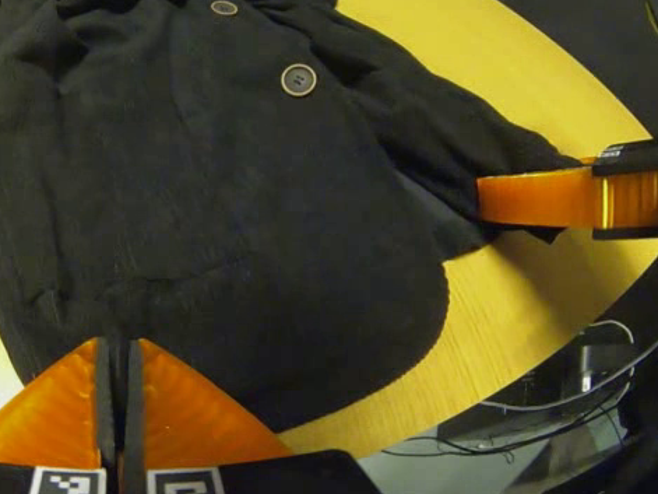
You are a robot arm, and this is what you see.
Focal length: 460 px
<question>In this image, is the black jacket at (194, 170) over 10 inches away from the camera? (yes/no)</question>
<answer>No</answer>
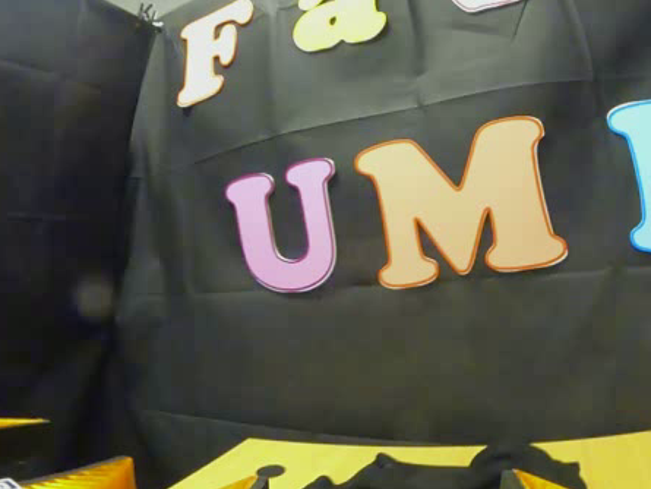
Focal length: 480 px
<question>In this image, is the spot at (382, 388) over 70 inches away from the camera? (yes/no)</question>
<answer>No</answer>
